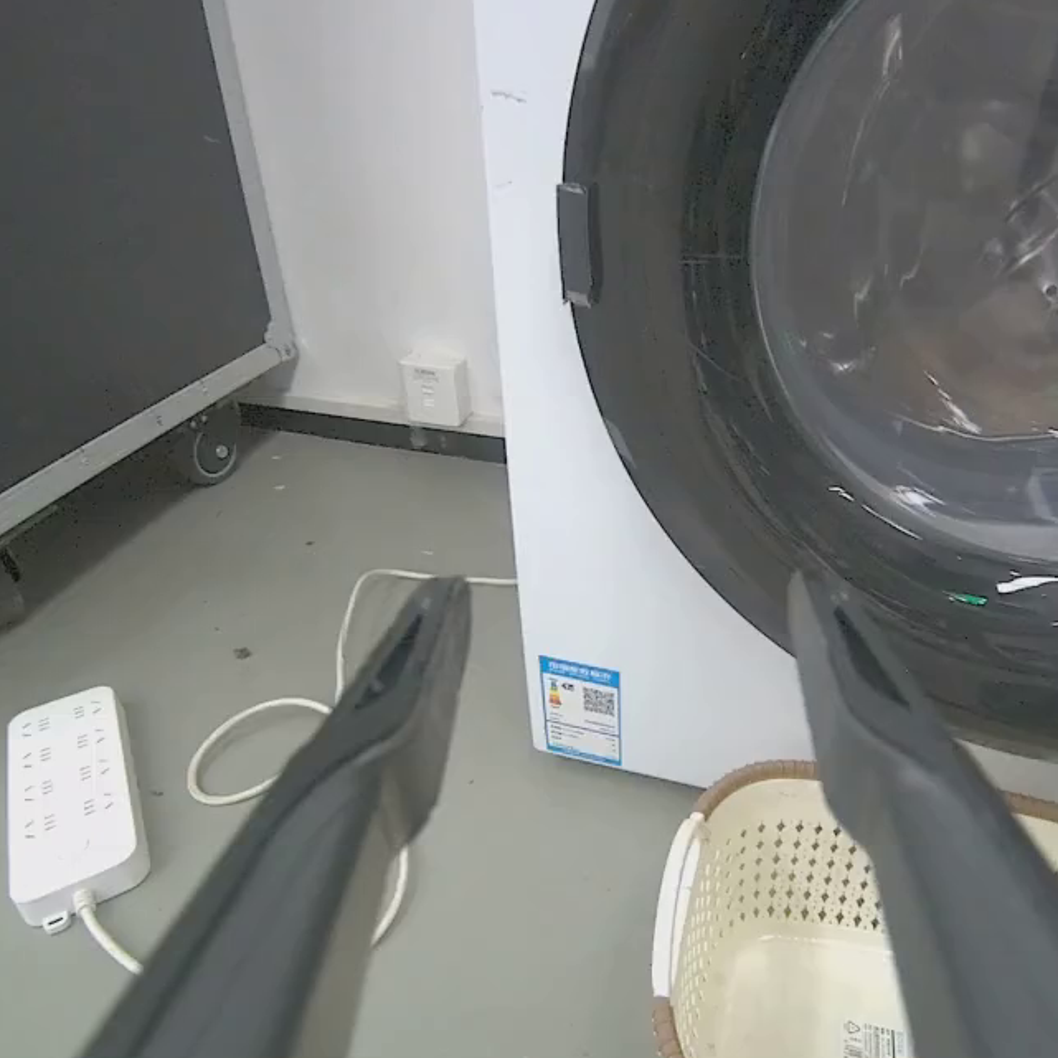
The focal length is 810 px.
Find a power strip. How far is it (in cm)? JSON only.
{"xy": [76, 834], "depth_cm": 64.7}
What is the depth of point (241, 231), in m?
1.093
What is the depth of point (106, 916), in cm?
61.8
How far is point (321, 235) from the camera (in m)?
1.130
